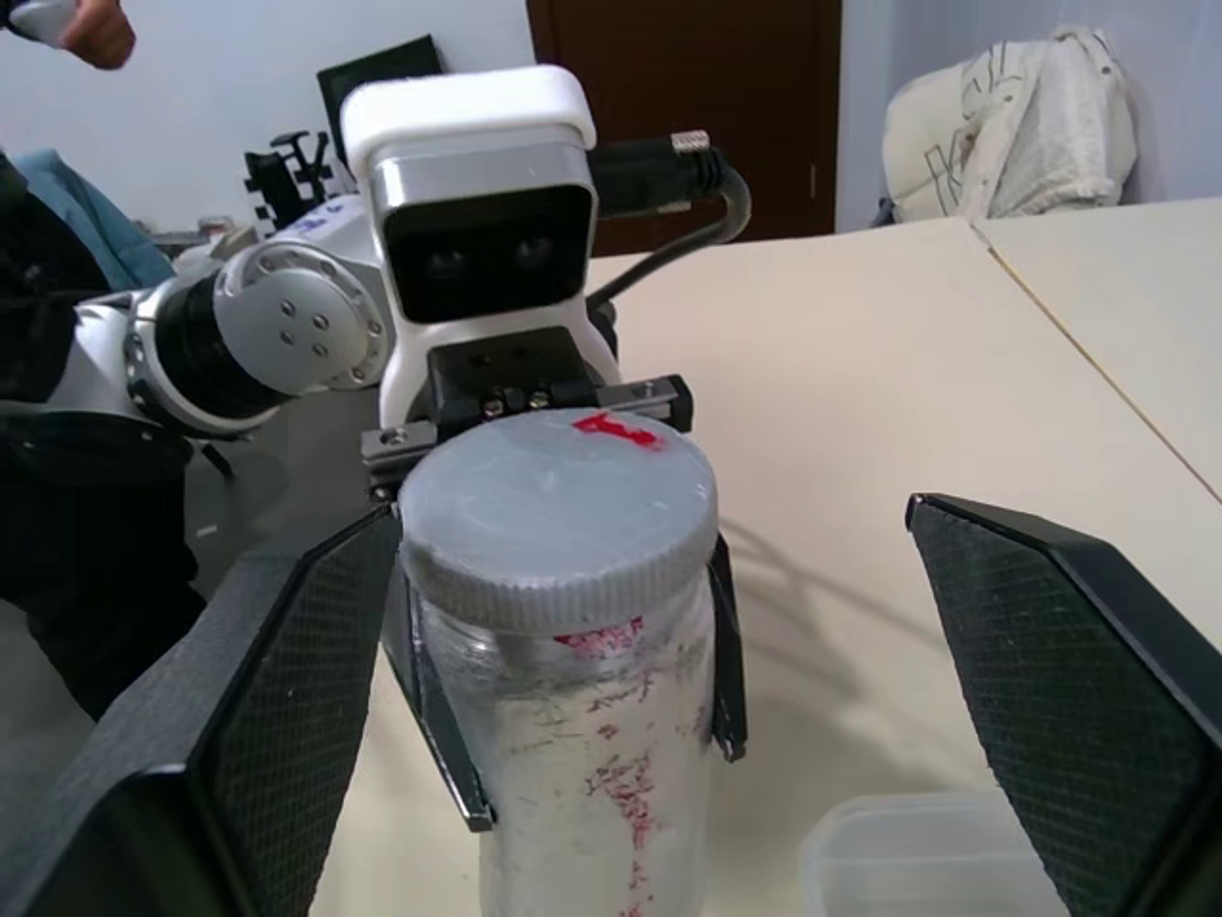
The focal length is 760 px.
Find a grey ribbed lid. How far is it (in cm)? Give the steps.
Pixel: (554, 524)
Edges: (405, 533), (716, 511)
Size in pixels = √((716 - 405)² + (533 - 511)²) = 312 px
Actual size ≈ 4.3 cm
Distance = focal length · actual size / size in pixels = 760 · 4.3 / 312 = 10.5 cm
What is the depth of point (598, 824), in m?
0.115
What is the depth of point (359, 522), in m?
0.085
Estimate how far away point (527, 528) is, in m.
0.102
